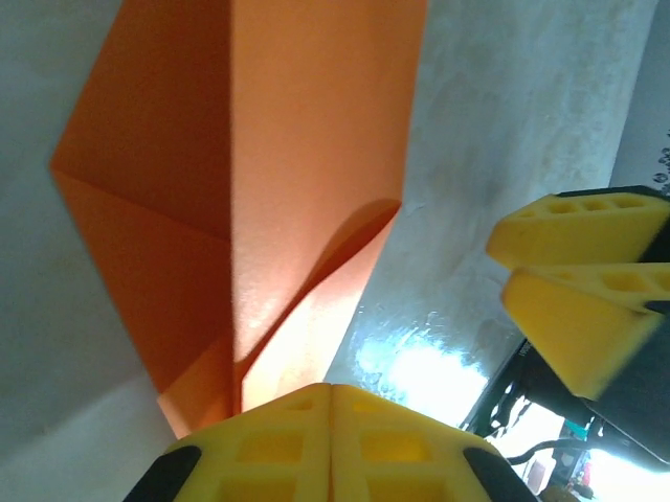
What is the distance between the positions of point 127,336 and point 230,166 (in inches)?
1.73

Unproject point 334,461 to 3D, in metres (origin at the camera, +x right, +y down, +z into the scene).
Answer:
(0.001, 0.031, 0.061)

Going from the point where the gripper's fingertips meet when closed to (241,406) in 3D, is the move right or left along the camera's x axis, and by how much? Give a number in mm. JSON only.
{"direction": "left", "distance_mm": 26}

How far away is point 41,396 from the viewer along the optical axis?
8.0cm

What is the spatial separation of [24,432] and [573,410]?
41.9cm

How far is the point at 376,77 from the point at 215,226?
0.217 ft

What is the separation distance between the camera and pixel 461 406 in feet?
1.003

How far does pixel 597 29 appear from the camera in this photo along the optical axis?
0.283 meters

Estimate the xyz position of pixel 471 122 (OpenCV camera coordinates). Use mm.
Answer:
(64, -59, 183)

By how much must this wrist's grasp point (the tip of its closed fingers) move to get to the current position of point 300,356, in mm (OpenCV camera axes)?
(-10, -2, 39)

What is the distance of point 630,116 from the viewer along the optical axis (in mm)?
511

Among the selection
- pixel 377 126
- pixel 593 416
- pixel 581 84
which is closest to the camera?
pixel 377 126

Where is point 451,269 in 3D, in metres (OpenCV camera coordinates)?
(0.065, 0.008, 0.216)

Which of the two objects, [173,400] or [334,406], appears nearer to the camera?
[334,406]

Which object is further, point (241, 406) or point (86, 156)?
point (241, 406)

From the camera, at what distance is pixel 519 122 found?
22.7 centimetres

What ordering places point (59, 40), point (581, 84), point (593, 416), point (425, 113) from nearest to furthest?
point (59, 40) < point (425, 113) < point (581, 84) < point (593, 416)

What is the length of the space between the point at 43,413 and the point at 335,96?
0.324ft

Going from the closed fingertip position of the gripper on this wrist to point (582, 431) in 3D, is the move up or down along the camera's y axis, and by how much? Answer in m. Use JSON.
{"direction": "down", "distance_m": 0.126}

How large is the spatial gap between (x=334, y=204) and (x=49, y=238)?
0.240 feet

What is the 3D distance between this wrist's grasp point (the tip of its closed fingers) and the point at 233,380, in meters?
0.033

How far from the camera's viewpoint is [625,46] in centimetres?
36.0

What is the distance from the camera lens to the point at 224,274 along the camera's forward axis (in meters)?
0.101

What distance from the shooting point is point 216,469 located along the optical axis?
5.9cm

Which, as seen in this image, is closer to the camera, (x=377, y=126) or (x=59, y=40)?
(x=59, y=40)

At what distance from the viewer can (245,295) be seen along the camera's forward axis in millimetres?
106

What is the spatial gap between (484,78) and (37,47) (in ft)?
0.555
